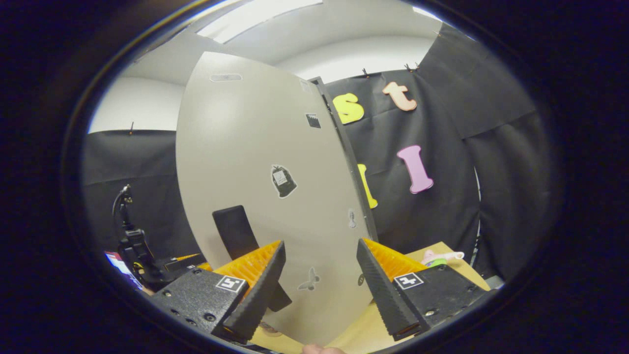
Query: Point (442, 191) is how far from the camera? I need it in centimetres. No need to be exact. Leave out the unit.
Result: 67
Query: Point (256, 252) is how far from the camera? I need it in centimetres. No need to be exact. Leave out the unit.
Result: 12
Query: Point (337, 98) is how far from the camera? I need it in centimetres. No need to be exact. Leave out the unit.
Result: 95
Query: Point (184, 148) is how far from the camera? I need it in centimetres. No need to be exact. Leave out the unit.
Result: 12
Query: Point (398, 89) is how far from the camera? I need it in centimetres. No need to be exact. Leave out the unit.
Result: 80
Query: Point (423, 194) is how far from the camera? I need it in centimetres. No need to be exact. Leave out the unit.
Result: 70
